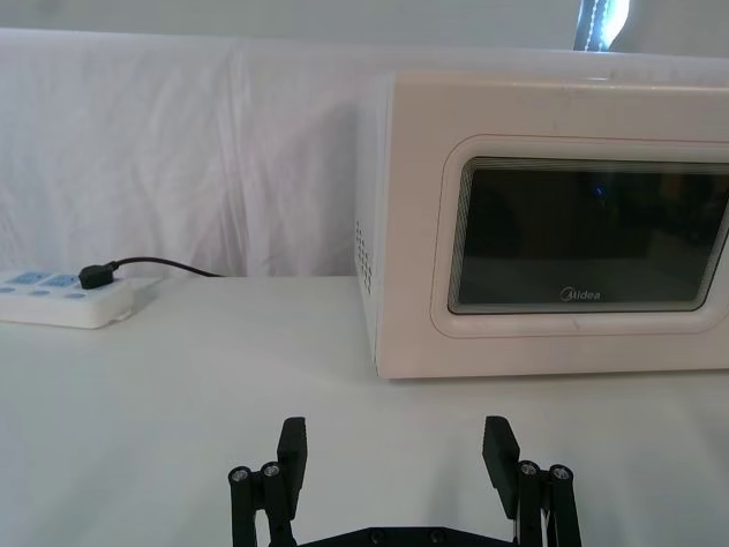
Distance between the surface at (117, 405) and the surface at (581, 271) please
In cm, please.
Roughly 39 centimetres in a straight line.

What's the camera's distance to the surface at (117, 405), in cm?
Its depth is about 36 centimetres.

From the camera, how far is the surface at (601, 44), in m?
I'd estimate 0.84 metres.

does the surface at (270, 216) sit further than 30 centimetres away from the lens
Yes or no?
yes

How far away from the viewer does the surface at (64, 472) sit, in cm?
Maybe 30 centimetres.

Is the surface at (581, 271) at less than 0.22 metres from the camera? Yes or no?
no

